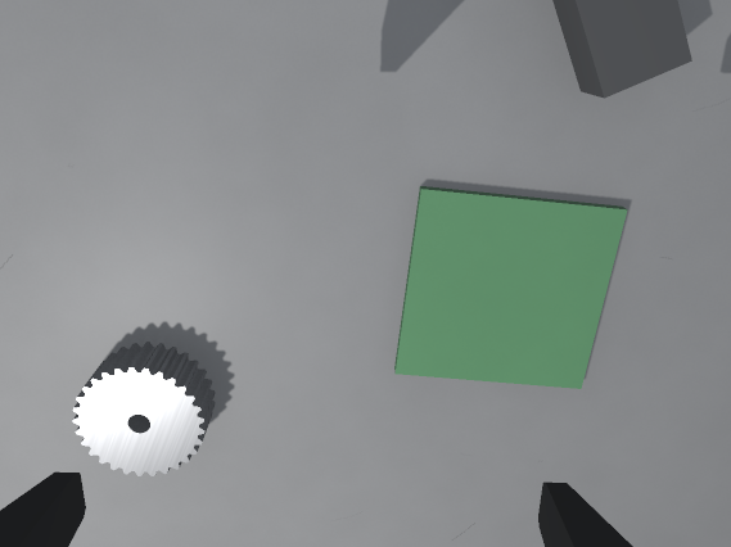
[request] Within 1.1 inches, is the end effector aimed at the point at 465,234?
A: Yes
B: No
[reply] B
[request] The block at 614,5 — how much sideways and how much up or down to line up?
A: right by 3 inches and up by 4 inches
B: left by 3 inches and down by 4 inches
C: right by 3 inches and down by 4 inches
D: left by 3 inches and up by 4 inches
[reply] A
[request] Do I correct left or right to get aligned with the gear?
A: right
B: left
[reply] B
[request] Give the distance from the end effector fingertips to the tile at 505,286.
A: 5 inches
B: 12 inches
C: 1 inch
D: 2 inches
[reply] A
